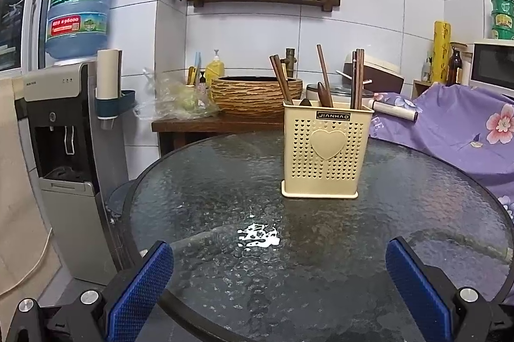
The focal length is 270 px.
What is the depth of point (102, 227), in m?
0.816
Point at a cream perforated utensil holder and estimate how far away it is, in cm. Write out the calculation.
Location: (325, 141)
Endpoints: (284, 148), (365, 151)
Span in pixels = √((365 − 284)² + (151 − 148)²) = 81 px
Actual span ≈ 13.2 cm
Distance from the camera = focal length × actual span / span in pixels = 270 × 13.2 / 81 = 44.0 cm
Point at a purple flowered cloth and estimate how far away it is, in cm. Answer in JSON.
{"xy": [476, 130], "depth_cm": 82.5}
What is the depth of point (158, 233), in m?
0.333
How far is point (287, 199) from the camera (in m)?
0.443
